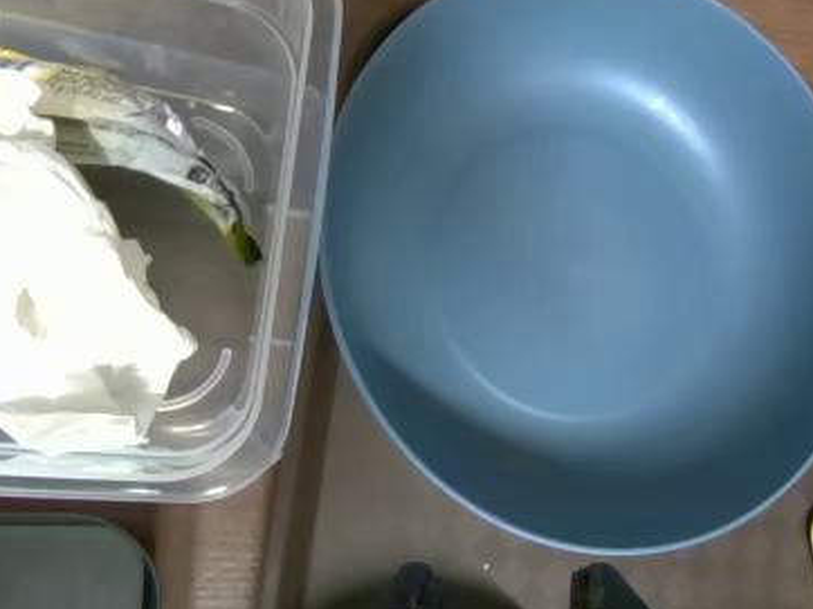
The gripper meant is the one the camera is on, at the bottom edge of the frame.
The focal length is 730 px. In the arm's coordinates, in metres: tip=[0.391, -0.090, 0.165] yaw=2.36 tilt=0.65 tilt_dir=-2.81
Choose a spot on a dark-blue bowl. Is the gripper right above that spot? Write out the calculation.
Dark-blue bowl: at (598, 241)
Spot straight below the gripper: (342, 494)
Error right in the image ≈ 0.097 m
Error up in the image ≈ 0.097 m
Image right, in the arm's axes = (cos(yaw), sin(yaw)) = (cos(2.36), sin(2.36)) = (-0.710, 0.704)
Image up, in the arm's axes = (-sin(yaw), cos(yaw)) = (-0.704, -0.710)
Move = error right × image right + error up × image up = 0.097 × (-0.710, 0.704) + 0.097 × (-0.704, -0.710) = (-0.137, -0.001) m
Target = tip + move = (0.391, -0.090) + (-0.137, -0.001) = (0.254, -0.091) m
Length of the move = √((-0.137)² + (-0.001)²) = 0.137 m
Lined up (within 0.02 m)? 0.137 ≥ 0.02, so no
